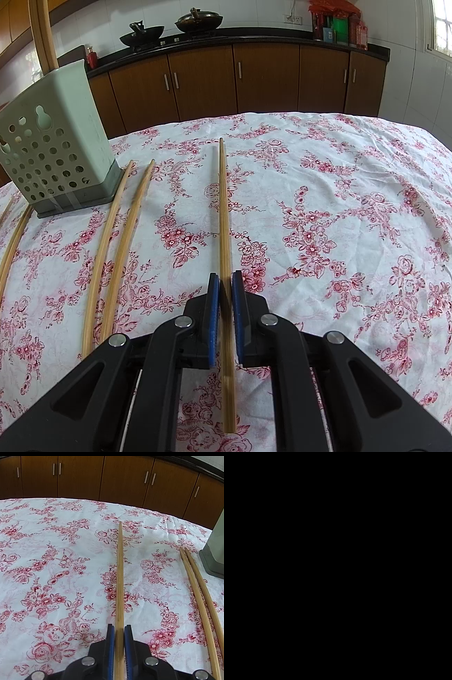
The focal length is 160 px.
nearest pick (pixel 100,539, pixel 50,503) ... pixel 100,539
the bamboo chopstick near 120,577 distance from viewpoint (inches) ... 6.6
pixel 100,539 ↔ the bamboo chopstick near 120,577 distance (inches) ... 3.0
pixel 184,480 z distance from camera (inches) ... 43.2
